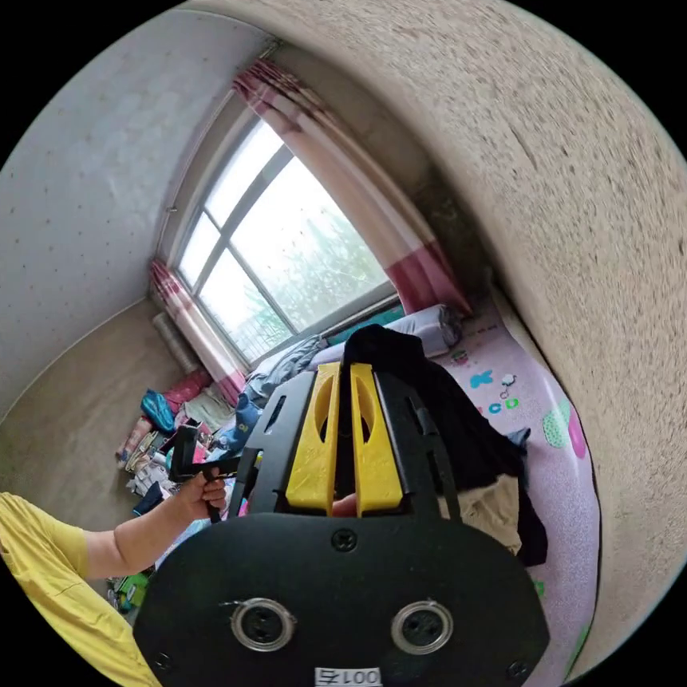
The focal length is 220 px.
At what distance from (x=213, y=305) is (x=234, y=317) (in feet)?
1.295

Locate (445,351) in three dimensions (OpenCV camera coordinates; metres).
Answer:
(0.541, 0.035, 1.124)

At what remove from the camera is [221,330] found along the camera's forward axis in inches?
114.32

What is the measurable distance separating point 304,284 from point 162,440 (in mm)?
2623

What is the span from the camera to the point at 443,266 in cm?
125.7

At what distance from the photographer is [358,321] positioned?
188.4 cm

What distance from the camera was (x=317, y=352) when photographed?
5.929 ft

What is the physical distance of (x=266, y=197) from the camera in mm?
1844

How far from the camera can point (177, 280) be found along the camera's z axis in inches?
99.95

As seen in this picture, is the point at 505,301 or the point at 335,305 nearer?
the point at 505,301

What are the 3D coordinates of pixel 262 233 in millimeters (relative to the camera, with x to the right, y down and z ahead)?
(-807, -1116, 2044)

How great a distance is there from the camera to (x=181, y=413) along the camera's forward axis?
246.3 cm

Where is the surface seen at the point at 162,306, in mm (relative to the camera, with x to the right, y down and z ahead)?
(-2903, -660, 2922)

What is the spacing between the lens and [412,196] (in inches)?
50.28

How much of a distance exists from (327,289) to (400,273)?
0.898 metres

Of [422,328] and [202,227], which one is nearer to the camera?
[422,328]

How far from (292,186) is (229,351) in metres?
2.222

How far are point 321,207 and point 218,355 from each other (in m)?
2.181

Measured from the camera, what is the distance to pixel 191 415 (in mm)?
2516

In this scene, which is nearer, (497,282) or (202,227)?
(497,282)

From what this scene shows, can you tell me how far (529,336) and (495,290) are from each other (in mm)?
558
